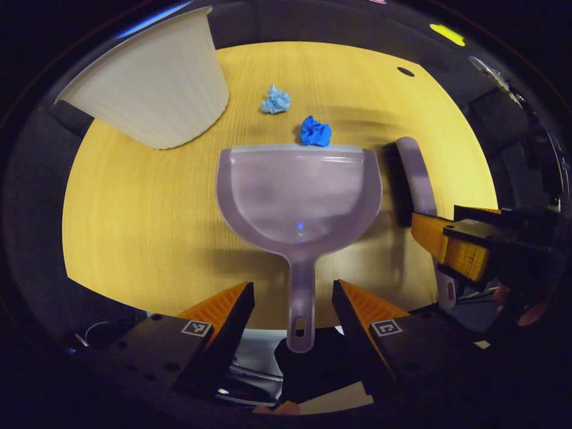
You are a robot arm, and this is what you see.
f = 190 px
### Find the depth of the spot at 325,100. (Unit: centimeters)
~21.8 centimeters.

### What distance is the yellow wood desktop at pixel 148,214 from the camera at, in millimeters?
~202 millimeters.

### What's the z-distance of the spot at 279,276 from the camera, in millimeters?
~195 millimeters.

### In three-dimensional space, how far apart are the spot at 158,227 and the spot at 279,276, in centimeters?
~16.7 centimeters.

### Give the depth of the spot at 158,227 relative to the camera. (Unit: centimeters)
~20.1 centimeters.

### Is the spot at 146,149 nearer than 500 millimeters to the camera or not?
Yes.

